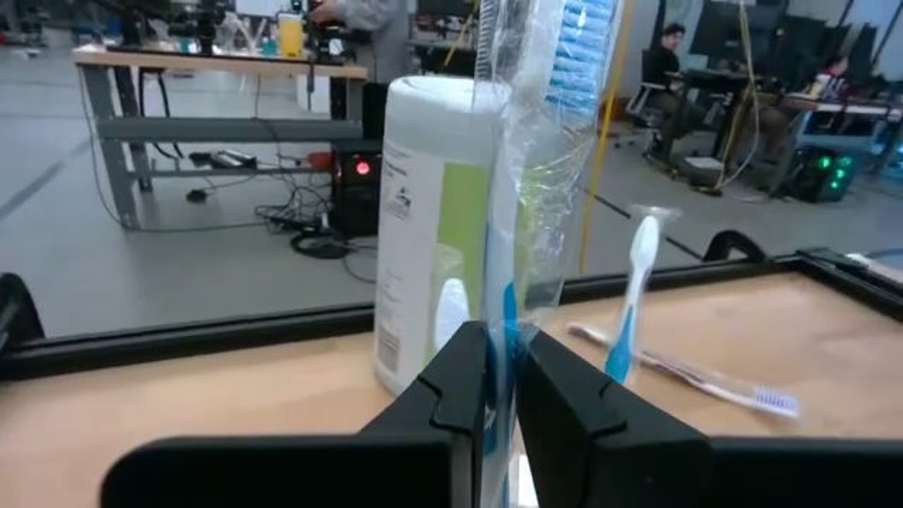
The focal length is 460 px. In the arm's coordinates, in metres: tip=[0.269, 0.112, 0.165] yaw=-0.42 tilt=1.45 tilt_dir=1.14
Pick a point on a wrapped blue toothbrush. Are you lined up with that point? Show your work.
Wrapped blue toothbrush: pixel (543, 170)
Spot straight below the gripper: (497, 338)
Offset right in the image ≈ 0.003 m
Offset up in the image ≈ 0.007 m
Image right, in the arm's axes = (cos(yaw), sin(yaw)) = (cos(-0.42), sin(-0.42)) = (0.913, -0.408)
Image up, in the arm's axes = (-sin(yaw), cos(yaw)) = (0.408, 0.913)
Move = offset right × image right + offset up × image up = 0.003 × (0.913, -0.408) + 0.007 × (0.408, 0.913) = (0.006, 0.005) m
Target = tip + move = (0.269, 0.112) + (0.006, 0.005) = (0.275, 0.117) m
Distance to move = √(0.006² + 0.005²) = 0.008 m
Lined up (within 0.02 m)? 0.008 < 0.02, so yes
